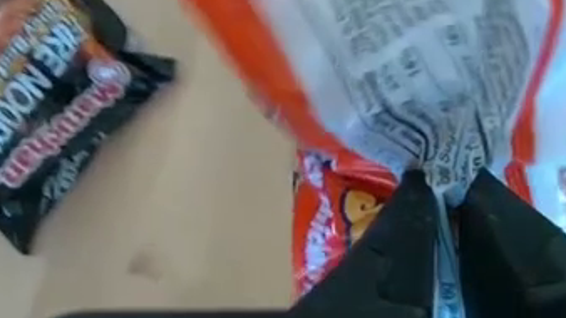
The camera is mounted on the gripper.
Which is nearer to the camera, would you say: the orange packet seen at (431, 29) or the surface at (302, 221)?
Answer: orange packet seen at (431, 29)
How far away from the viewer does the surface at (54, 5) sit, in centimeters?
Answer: 33.9
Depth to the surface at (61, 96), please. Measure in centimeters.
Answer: 33.2
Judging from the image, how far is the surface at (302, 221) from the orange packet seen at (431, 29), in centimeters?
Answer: 5.2
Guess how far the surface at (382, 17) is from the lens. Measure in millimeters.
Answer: 103
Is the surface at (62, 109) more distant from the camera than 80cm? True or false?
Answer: false
